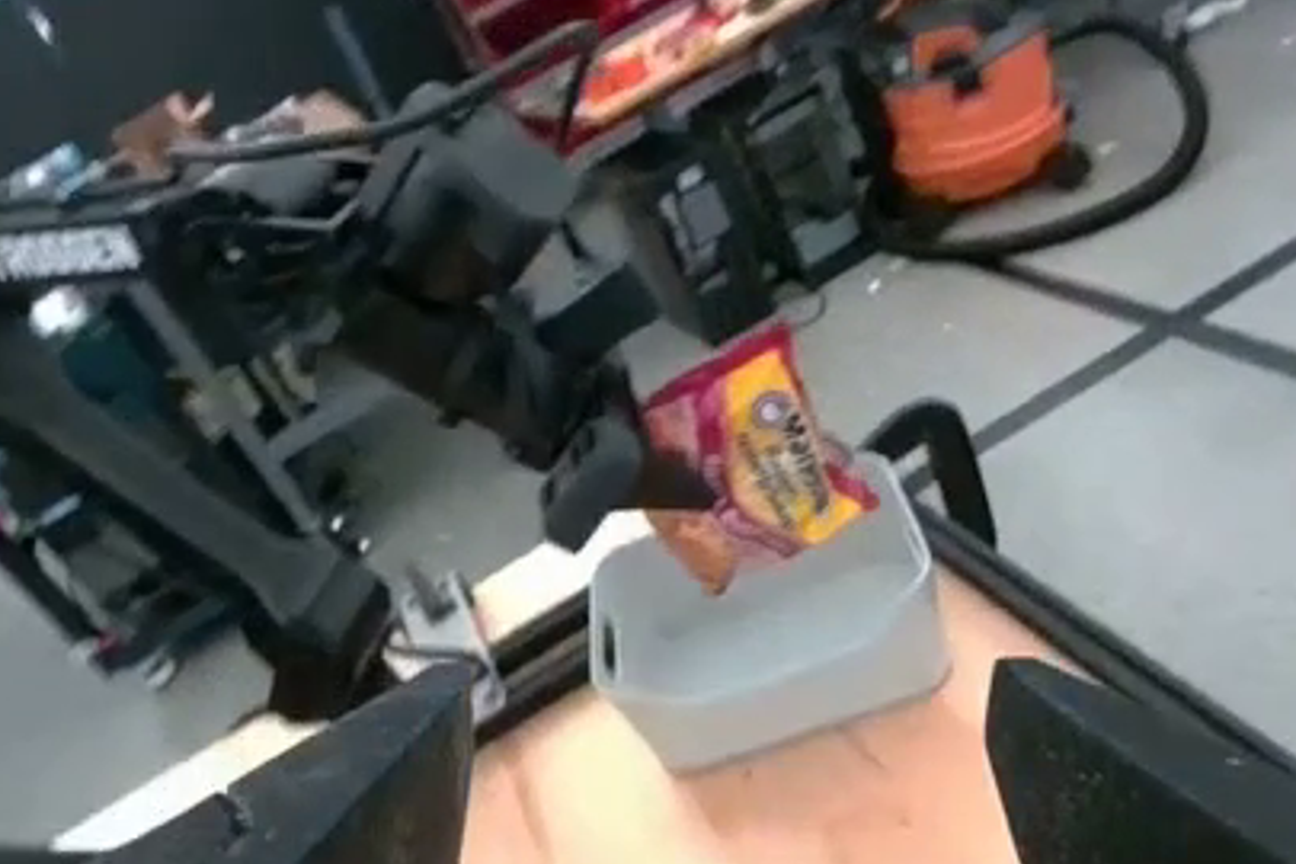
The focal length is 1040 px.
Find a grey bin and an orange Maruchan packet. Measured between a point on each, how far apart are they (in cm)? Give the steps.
Grey bin: at (792, 673), depth ≈ 55.0 cm
Orange Maruchan packet: at (728, 417), depth ≈ 50.7 cm
Offset in the image plane ≈ 13.7 cm
Depth offset = 55.0 - 50.7 = 4.3 cm
Straight-line distance = √(offset in the image plane² + depth offset²) = √(13.7² + 4.3²) = 14.4 cm
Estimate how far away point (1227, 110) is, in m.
2.81
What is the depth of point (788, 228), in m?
3.03
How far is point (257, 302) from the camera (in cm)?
44.6
